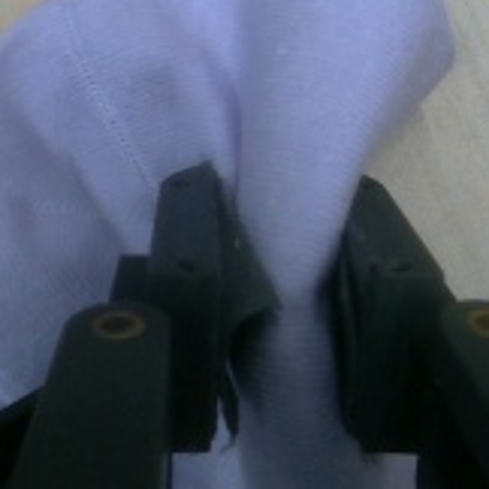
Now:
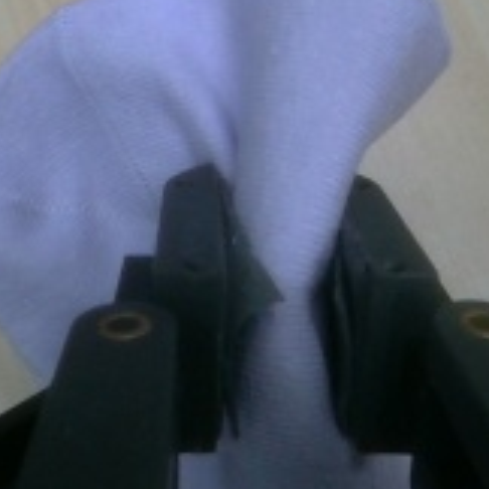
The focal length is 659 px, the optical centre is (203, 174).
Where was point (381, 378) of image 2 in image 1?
on the gripper
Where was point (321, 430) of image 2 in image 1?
moved
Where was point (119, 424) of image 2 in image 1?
on the gripper
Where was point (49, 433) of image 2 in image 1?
on the gripper
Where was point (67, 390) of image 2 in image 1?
on the gripper
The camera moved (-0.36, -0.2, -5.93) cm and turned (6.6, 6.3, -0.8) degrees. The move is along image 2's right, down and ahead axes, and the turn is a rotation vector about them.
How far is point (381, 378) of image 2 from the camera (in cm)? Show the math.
Same point in image 1: it moves with the camera, so can't triangulate
Estimated depth ~ 7.6 cm
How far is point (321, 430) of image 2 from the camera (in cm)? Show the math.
Same point in image 1: it moved, so can't triangulate
Estimated depth ~ 8.2 cm
